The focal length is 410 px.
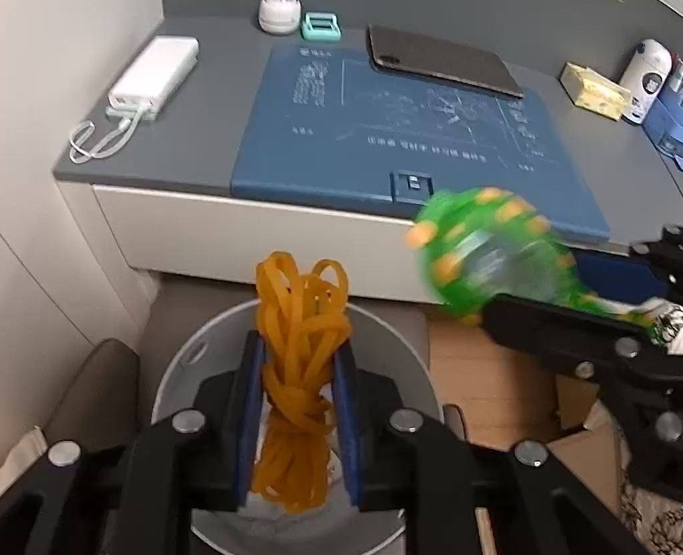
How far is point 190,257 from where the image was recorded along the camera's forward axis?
52.1 centimetres

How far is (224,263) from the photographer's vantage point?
52.8 centimetres

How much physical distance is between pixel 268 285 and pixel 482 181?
0.396 metres

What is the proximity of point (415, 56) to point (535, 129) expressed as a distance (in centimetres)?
21.9

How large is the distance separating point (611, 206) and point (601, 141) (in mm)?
172

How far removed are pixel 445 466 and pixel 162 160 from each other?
0.437 m

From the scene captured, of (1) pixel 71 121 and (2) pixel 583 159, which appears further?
(2) pixel 583 159

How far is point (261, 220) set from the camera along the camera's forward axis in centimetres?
44.3

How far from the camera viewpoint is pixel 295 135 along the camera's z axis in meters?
0.446

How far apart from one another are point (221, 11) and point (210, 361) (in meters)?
0.598

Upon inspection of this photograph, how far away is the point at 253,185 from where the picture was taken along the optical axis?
404 millimetres

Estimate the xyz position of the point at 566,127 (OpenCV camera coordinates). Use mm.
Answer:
(381, -236, 574)

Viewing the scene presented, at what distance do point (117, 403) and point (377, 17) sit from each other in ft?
2.365

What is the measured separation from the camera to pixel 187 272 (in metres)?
0.554

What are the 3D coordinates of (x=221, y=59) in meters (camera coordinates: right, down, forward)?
(-0.172, -0.319, 0.523)

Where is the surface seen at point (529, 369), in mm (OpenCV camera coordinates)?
(574, 284, 1134)

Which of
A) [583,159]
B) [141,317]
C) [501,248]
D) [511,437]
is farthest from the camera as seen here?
[511,437]

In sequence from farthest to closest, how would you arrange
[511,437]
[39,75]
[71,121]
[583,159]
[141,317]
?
1. [511,437]
2. [141,317]
3. [583,159]
4. [71,121]
5. [39,75]

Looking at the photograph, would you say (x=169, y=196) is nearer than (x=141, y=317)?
Yes

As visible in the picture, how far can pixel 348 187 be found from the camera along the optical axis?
1.356 ft

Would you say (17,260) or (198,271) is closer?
(17,260)

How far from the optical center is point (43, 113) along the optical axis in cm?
33.6

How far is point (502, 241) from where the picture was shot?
130 mm
